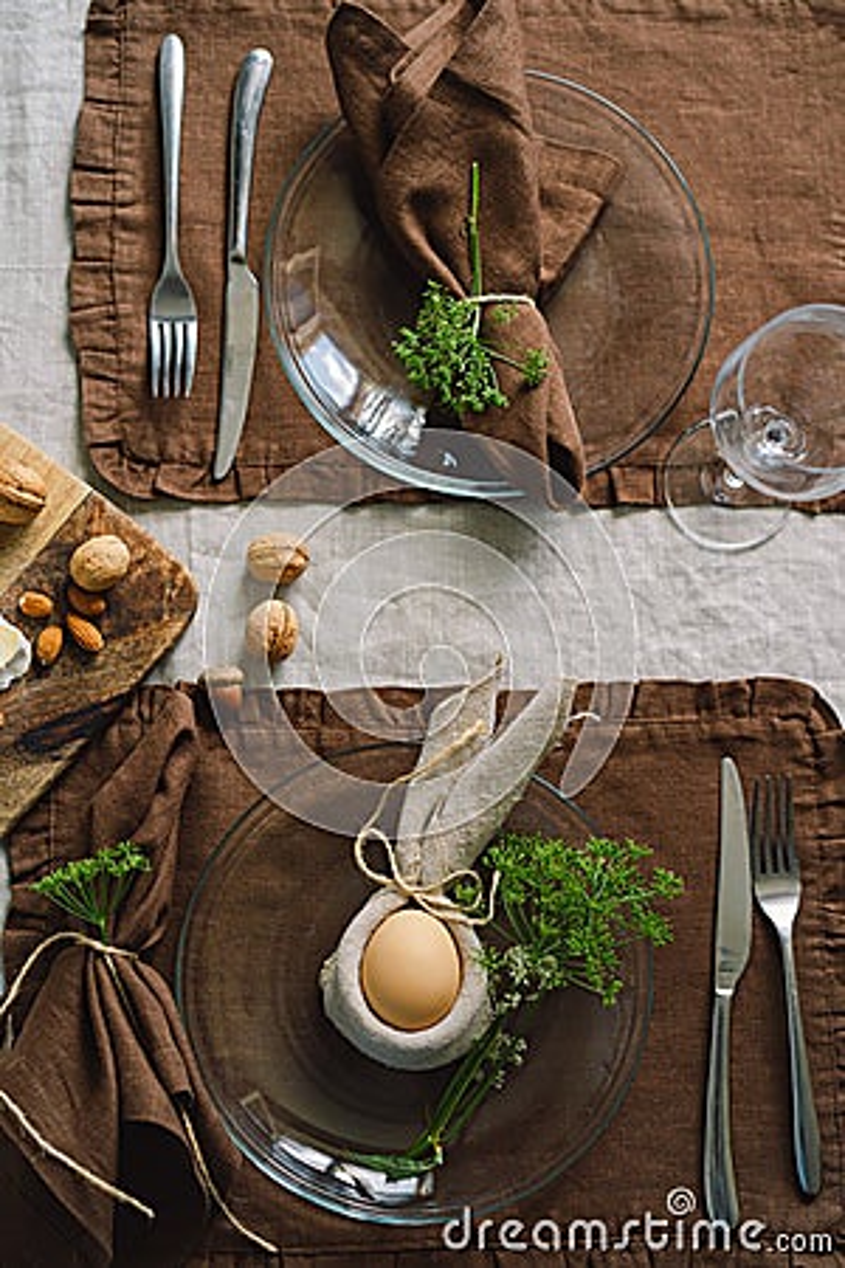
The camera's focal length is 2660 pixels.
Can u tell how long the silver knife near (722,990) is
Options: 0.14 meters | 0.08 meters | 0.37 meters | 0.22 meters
0.22 meters
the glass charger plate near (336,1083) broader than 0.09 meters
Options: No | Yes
Yes
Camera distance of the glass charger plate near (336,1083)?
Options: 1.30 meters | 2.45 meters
1.30 meters
